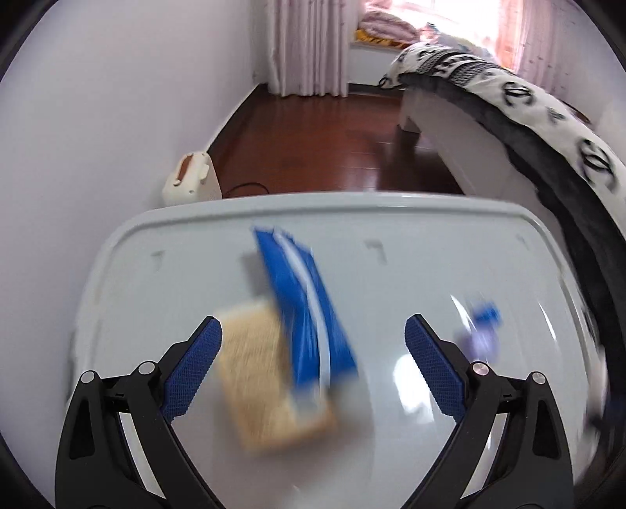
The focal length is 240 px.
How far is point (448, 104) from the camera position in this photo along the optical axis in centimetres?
67.6

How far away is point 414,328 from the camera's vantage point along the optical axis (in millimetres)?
96

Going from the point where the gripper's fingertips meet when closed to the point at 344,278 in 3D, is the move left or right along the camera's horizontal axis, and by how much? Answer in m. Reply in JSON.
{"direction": "right", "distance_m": 0.025}

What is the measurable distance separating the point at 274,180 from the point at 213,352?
2.869 ft

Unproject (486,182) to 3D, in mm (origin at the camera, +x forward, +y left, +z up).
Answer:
(556, -503, 212)

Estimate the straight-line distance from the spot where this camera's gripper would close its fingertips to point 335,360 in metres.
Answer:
0.036

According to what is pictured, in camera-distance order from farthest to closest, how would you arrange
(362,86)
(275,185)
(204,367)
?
(362,86) → (275,185) → (204,367)

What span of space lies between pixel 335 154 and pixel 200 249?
94.0cm

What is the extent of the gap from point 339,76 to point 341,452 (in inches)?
73.10

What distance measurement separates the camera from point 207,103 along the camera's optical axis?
0.776 metres

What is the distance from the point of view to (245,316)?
0.561 ft

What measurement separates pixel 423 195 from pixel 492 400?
0.826ft

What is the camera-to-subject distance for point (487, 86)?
0.376m

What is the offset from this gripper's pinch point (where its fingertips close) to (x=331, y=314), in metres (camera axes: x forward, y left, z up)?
(0.023, -0.010, -0.004)

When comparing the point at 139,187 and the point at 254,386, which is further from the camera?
the point at 139,187

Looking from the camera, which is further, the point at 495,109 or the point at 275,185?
the point at 275,185

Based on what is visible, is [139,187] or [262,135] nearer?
[139,187]

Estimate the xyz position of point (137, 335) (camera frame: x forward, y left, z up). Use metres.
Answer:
(0.162, 0.159, -0.072)

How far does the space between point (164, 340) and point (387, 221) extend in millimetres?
242

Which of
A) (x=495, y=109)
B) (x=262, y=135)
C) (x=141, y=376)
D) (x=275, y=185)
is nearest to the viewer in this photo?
(x=141, y=376)

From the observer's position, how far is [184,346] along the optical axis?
0.079 m

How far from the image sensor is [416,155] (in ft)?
3.453

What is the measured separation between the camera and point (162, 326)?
0.558 feet

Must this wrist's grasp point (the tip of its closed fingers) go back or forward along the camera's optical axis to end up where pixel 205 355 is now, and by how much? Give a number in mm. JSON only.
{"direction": "back", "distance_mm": 39}

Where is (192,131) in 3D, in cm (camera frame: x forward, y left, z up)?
(71.4, 45.1, 45.0)

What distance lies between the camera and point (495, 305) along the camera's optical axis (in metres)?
0.185

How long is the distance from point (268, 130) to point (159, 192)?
0.790m
